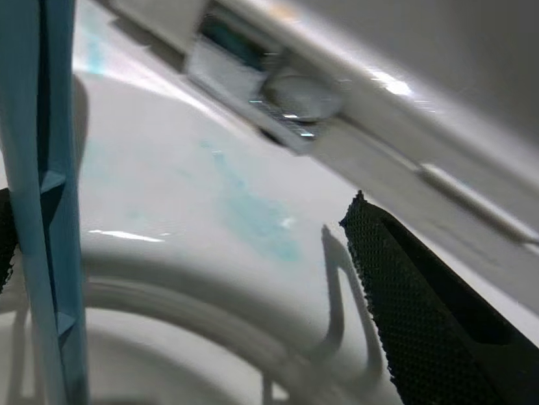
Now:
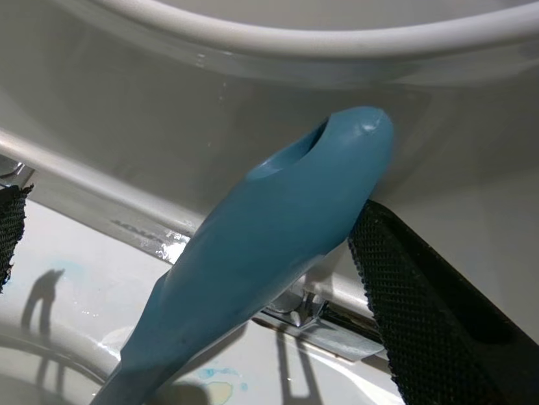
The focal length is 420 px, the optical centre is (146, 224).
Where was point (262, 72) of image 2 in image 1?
out of view
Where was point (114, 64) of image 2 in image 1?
out of view
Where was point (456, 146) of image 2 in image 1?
out of view
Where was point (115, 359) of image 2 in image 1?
hidden
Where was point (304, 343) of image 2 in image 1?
out of view
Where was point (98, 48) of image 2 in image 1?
out of view
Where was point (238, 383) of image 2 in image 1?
out of view
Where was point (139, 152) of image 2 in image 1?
out of view
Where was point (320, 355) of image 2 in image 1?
out of view
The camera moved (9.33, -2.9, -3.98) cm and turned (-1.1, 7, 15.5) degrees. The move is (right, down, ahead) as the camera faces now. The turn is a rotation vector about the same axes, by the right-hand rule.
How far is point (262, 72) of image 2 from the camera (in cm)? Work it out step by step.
Match in image 1: out of view, so can't triangulate
Depth by eye ≈ 10.1 cm
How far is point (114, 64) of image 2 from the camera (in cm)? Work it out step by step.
Match in image 1: out of view, so can't triangulate
Depth by eye ≈ 11.7 cm
